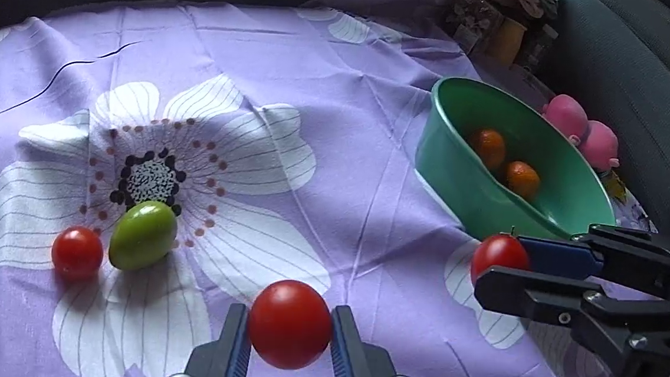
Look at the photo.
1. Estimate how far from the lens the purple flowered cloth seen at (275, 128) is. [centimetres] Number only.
25.9
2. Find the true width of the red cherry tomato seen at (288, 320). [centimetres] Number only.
2.6
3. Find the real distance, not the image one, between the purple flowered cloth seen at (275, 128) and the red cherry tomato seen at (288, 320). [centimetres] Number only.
18.4
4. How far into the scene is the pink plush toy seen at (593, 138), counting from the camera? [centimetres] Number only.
48.1
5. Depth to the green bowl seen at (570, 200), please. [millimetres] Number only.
292
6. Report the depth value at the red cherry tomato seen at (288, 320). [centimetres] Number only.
10.5
